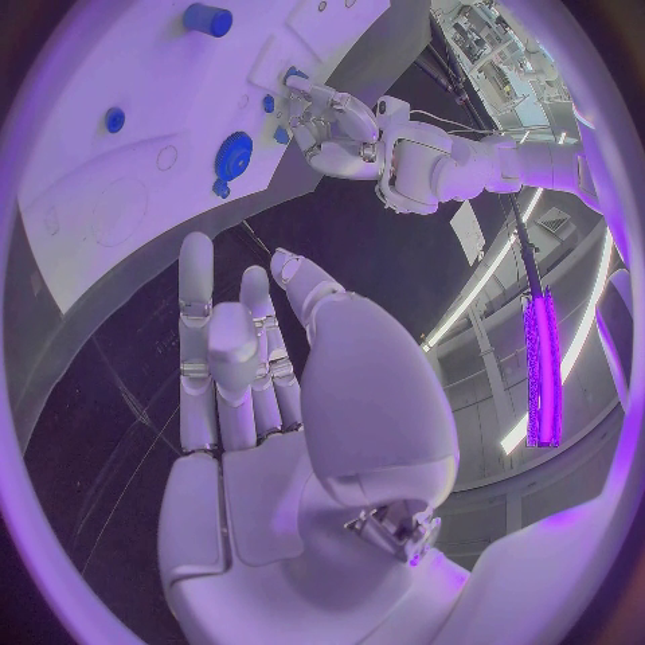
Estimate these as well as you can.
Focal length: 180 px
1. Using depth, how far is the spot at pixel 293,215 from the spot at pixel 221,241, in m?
about 0.418m
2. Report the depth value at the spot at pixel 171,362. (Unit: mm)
about 553mm
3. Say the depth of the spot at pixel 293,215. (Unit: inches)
about 38.0in
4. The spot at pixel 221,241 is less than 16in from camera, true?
nope
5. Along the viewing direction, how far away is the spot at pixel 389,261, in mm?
about 985mm
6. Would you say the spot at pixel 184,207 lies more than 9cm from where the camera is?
yep
